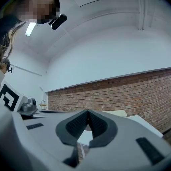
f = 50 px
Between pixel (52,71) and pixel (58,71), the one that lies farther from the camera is pixel (52,71).
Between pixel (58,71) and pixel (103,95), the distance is 144 cm.
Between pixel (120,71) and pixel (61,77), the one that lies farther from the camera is pixel (61,77).
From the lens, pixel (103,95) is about 86 cm away.
